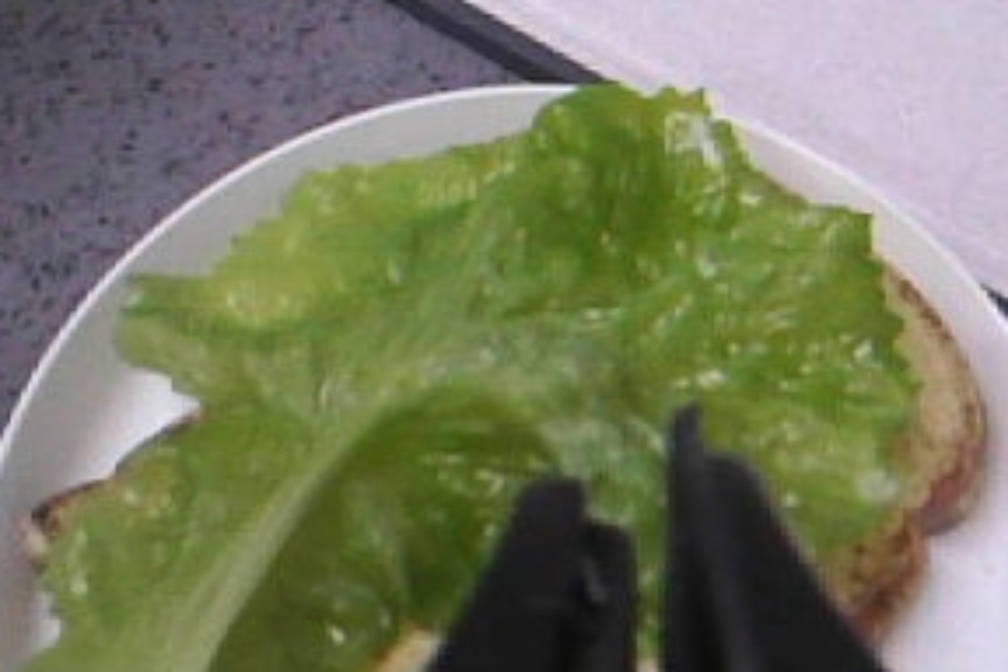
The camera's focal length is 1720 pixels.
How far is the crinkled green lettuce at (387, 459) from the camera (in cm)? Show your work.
Physical size ~ 14.0 cm
Opposite edges: (63, 624), (866, 217)
Size in the image = sqrt((866 - 63)**2 + (624 - 217)**2) = 900 px
Distance from the camera = focal length * physical size / size in the image = 1720 * 14.0 / 900 = 26.8 cm
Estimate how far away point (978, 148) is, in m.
0.35
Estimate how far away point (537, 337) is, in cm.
27.4
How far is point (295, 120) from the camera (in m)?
0.36
